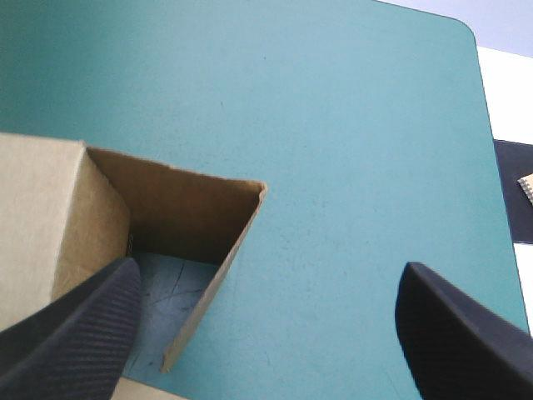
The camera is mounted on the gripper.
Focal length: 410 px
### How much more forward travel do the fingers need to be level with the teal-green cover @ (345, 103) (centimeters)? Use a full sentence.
In the gripper's forward direction, the gap from the tips to the teal-green cover @ (345, 103) measures 41.3 cm.

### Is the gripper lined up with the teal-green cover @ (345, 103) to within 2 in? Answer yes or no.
No

